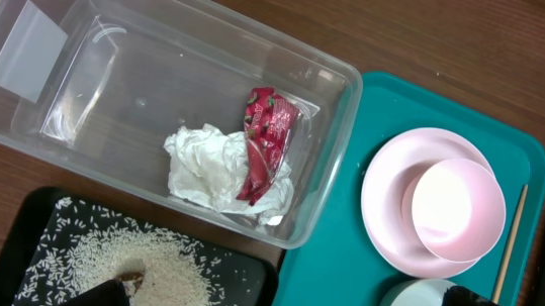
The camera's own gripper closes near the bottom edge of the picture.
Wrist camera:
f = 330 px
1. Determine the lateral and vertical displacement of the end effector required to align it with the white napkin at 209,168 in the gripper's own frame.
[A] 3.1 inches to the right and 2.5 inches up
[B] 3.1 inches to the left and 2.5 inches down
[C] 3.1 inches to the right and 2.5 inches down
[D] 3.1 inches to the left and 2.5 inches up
B
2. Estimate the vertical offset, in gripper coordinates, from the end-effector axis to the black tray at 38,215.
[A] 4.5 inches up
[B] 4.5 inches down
B
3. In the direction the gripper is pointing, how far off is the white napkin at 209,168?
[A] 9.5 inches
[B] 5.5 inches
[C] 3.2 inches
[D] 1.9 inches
A
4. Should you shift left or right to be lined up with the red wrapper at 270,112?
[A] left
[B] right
A
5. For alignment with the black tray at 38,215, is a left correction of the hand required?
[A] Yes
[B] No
A
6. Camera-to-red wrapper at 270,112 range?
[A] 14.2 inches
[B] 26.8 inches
A
